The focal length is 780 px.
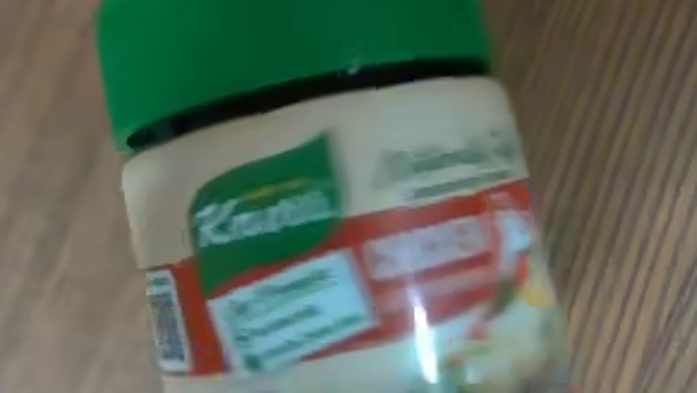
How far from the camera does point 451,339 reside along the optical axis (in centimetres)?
10.9

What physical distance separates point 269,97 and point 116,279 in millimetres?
83

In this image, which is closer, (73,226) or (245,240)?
(245,240)

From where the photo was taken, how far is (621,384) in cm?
16.3

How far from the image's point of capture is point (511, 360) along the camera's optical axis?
112mm

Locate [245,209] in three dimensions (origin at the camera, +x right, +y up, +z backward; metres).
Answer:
(-0.015, -0.002, -0.112)

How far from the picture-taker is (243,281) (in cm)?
11.3

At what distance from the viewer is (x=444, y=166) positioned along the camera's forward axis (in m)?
0.11

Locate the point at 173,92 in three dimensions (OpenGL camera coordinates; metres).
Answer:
(-0.027, 0.016, -0.119)

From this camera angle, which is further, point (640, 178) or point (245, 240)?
point (640, 178)

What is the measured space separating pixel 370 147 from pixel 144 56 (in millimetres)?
41

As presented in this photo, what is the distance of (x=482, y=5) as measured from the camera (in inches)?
6.53

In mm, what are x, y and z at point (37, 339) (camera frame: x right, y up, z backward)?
(-71, -32, -180)

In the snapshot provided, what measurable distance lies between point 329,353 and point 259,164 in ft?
0.09

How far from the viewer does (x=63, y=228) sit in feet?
0.59

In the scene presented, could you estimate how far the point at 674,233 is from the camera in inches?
6.35

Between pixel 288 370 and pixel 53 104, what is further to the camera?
pixel 53 104

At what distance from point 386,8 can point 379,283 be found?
0.136 ft

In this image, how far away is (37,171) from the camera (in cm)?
18.2

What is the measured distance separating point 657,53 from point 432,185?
7.9cm
